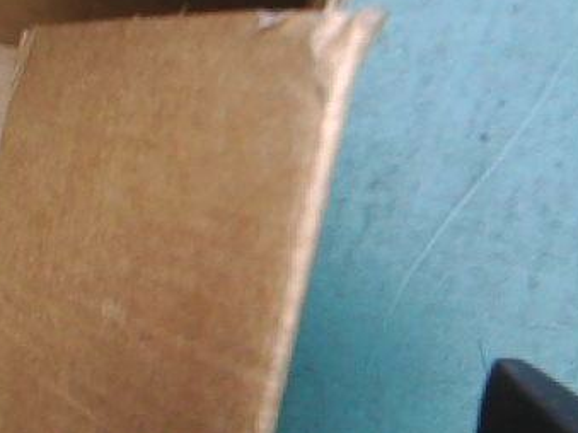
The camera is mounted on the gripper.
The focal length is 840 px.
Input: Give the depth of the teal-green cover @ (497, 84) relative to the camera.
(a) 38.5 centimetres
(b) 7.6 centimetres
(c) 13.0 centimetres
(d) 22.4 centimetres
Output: d
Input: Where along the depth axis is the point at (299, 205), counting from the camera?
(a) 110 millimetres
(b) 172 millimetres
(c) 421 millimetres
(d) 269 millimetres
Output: a
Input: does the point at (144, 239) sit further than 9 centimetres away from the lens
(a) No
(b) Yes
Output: b
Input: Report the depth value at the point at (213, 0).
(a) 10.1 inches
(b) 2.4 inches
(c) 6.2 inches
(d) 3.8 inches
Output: c
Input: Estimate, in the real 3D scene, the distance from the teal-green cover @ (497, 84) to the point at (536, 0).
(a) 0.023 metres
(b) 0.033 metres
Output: a
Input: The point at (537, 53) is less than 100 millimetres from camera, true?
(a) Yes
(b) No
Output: b
